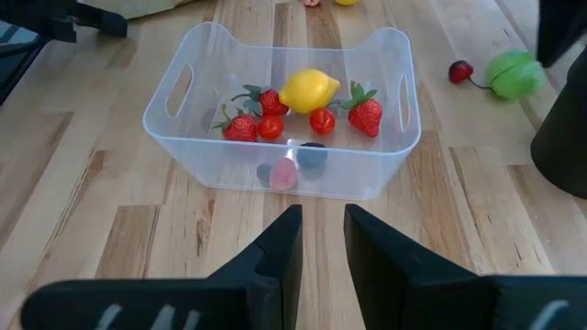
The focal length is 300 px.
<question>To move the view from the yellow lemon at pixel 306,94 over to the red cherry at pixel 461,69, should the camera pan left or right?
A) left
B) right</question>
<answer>B)</answer>
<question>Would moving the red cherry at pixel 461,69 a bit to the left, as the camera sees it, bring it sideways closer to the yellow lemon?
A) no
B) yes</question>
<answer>B)</answer>
